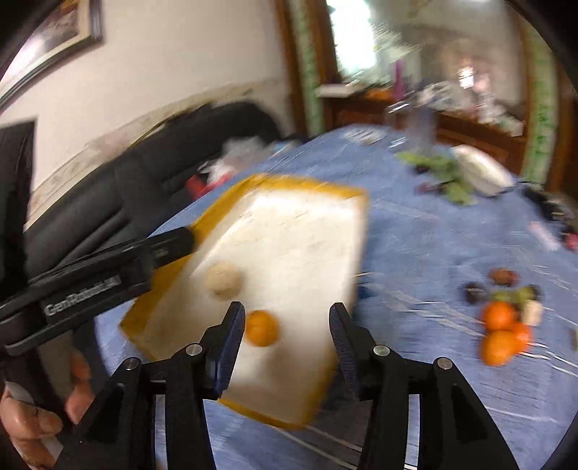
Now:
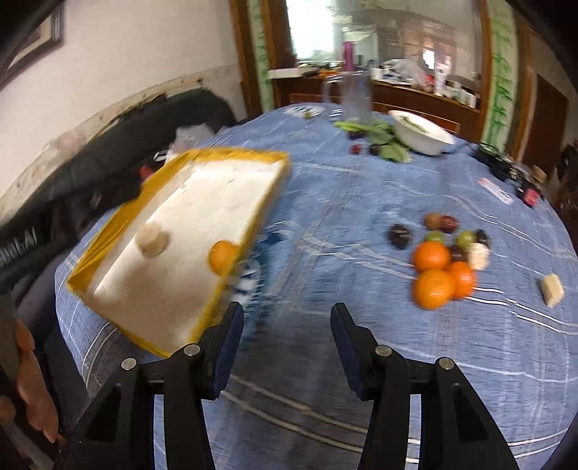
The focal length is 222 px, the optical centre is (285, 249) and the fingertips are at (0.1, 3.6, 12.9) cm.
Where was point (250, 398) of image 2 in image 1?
[344, 455]
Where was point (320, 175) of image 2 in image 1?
[397, 217]
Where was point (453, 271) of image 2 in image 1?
[514, 331]
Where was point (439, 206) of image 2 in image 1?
[501, 259]
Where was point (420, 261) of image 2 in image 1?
[489, 320]
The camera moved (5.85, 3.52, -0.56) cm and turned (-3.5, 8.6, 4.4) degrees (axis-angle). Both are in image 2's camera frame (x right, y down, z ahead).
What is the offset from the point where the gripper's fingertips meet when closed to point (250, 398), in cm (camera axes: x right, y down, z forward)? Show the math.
Match in image 1: (344, 455)
Lens distortion: too large to triangulate
Depth ~ 12.4 cm
Right of the camera ~ -2.4 cm
Down from the camera ~ 10.0 cm
Offset = (right, down, depth) - fingertips = (-2.4, 10.0, 12.4) - (0.1, 3.6, 12.9) = (-2.5, 6.4, -0.5) cm
Between the fingers? no
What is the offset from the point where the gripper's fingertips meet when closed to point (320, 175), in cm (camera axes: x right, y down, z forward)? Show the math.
Match in image 1: (397, 217)
Lens distortion: too large to triangulate
Depth ~ 30.9 cm
Right of the camera ~ 5.2 cm
Down from the camera ~ -10.9 cm
Offset = (right, down, depth) - fingertips = (5.2, -10.9, 30.9) - (0.1, 3.6, 12.9) = (5.1, -14.5, 18.0) cm
Between the fingers? no
